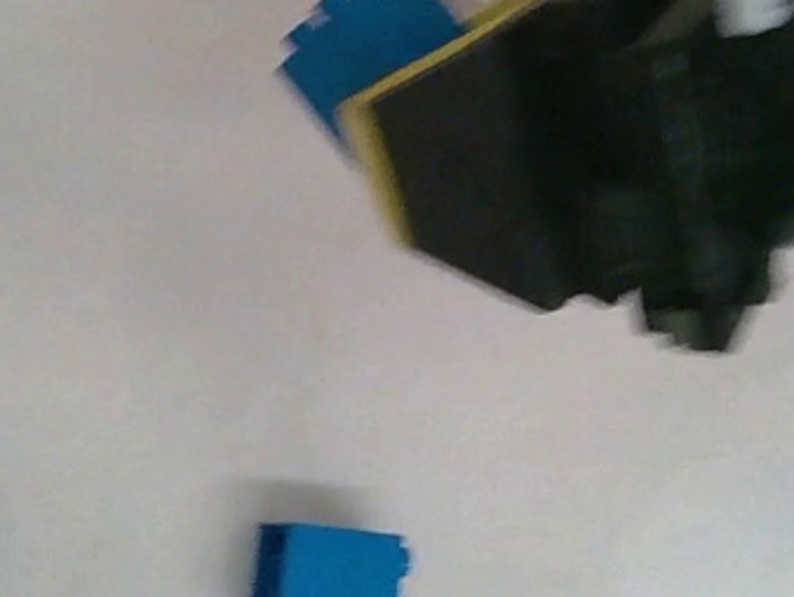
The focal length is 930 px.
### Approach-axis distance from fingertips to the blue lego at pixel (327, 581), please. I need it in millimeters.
126

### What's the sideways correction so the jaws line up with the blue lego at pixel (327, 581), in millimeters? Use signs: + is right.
-13

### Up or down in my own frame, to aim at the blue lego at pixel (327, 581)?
down

